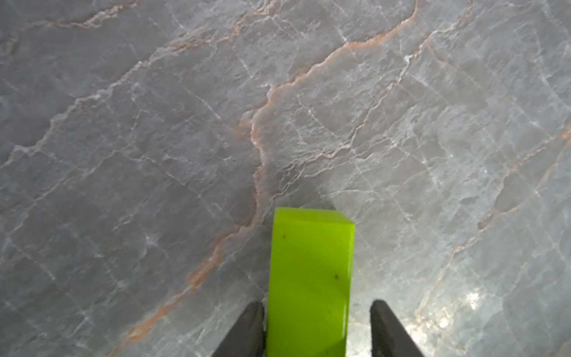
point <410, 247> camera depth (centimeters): 11.7
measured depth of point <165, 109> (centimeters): 11.4
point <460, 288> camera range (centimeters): 11.8
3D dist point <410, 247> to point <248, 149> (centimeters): 8.9
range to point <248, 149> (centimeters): 11.5
